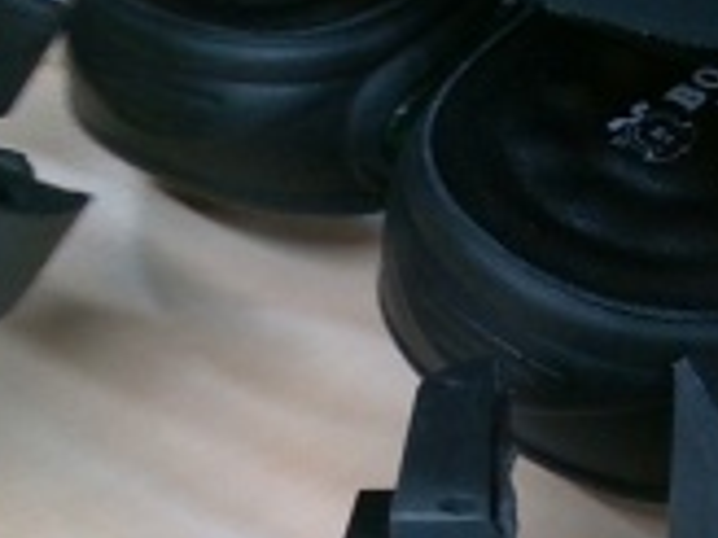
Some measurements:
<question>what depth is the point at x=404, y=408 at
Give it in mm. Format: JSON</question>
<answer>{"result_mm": 151}</answer>
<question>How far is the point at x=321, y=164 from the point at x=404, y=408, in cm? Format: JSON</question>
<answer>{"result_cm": 4.0}</answer>
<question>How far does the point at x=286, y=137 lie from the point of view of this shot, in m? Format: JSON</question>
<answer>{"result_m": 0.146}</answer>
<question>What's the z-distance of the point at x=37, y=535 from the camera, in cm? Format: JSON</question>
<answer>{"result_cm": 14.9}</answer>
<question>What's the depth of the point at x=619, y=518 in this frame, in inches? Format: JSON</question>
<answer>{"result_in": 5.3}</answer>
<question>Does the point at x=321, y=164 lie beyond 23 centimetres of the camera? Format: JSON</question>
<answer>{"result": false}</answer>
